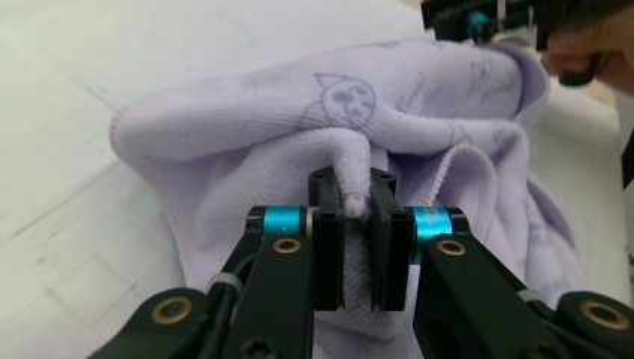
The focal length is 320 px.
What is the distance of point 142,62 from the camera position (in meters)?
0.224

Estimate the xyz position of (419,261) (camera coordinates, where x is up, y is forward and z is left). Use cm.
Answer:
(-2.1, 8.1, -2.6)

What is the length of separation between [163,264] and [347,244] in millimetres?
94

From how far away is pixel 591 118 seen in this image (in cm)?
31.5

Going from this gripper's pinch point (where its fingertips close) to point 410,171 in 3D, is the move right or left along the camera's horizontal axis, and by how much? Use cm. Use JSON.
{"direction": "right", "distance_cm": 3.0}

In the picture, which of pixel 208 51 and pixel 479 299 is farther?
pixel 208 51

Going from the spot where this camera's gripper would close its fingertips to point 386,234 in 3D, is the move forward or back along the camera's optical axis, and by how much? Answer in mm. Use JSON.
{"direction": "back", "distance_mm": 35}

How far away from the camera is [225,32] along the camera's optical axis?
0.269 meters

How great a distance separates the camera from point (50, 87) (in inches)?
7.60

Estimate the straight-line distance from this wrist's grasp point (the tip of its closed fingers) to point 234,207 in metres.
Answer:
0.042

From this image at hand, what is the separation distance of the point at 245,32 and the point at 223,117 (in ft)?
0.656

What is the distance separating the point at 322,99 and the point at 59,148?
0.491 feet

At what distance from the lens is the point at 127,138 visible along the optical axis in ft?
0.380

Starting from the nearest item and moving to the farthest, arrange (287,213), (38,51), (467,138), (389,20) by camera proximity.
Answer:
(287,213) < (467,138) < (38,51) < (389,20)

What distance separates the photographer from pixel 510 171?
0.165 meters

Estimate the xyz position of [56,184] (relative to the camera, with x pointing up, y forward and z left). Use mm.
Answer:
(-3, 157, 127)

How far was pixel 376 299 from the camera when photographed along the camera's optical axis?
8.5 centimetres

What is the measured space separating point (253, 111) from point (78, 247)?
0.343 ft

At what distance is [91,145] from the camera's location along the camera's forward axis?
0.174m

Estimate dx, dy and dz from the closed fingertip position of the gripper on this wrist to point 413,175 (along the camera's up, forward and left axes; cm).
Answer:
(0.8, 2.4, -3.1)

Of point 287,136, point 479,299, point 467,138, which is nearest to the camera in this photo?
point 479,299

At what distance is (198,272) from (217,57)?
0.584 feet

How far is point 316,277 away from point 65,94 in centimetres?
20.1

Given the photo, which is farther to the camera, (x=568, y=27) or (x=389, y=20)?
(x=389, y=20)

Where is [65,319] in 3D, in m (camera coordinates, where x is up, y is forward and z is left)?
(-0.055, 0.125, 0.097)

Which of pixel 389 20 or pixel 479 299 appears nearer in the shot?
pixel 479 299

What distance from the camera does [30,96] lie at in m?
0.186
